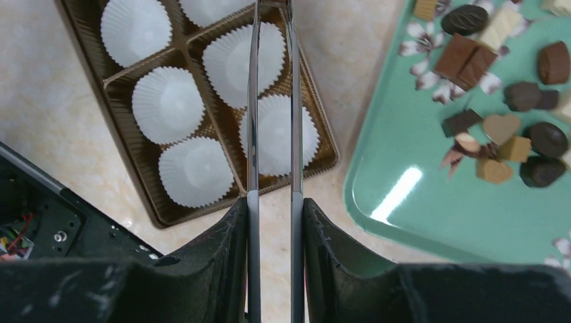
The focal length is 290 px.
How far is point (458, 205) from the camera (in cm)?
29.3
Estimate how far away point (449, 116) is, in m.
0.28
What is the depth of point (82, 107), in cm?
34.6
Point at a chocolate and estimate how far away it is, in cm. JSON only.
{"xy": [553, 63], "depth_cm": 24.5}
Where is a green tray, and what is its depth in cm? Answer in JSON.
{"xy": [471, 220], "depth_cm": 29.3}
